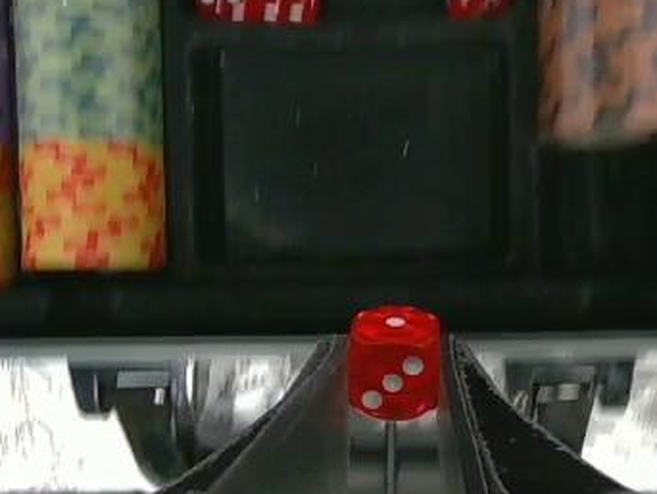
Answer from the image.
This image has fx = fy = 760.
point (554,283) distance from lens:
8 in
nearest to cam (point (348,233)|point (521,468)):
Point (521,468)
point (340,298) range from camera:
8 in
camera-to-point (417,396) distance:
6 in
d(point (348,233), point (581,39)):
4 in
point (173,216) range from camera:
9 in
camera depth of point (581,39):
8 in
